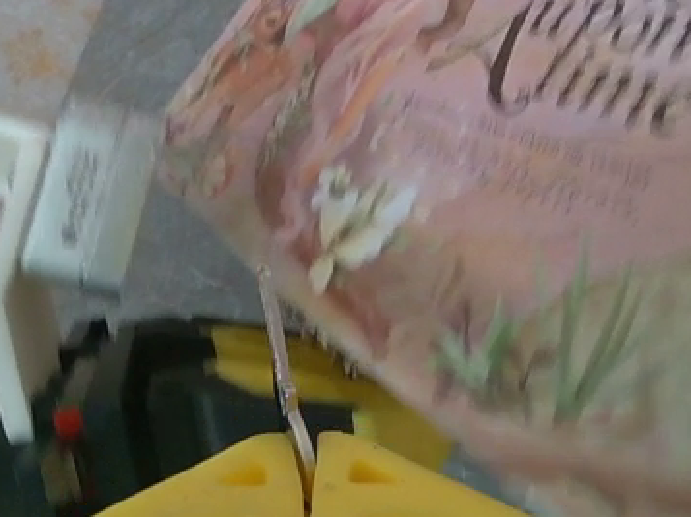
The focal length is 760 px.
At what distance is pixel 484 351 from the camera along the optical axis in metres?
0.144

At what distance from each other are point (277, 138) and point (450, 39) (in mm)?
60

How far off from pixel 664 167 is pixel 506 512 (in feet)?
0.282

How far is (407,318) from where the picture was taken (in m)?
0.160

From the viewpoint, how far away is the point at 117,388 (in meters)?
0.166

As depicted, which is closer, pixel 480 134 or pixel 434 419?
pixel 434 419

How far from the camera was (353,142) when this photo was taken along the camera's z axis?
7.79 inches

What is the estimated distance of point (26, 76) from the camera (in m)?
0.734

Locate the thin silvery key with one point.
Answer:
(285, 380)

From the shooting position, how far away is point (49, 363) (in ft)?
0.587

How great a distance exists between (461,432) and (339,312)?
0.044m

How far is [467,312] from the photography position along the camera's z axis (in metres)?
0.152

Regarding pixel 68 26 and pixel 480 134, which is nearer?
pixel 480 134

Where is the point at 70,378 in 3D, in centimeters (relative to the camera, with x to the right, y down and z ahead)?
(-6.5, 2.8, 17.9)

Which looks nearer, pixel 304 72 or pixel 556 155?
pixel 556 155

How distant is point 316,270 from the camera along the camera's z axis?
0.607 feet

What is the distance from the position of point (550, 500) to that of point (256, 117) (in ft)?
0.487

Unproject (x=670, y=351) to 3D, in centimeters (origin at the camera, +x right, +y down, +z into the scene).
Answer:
(5.1, 1.4, 12.4)
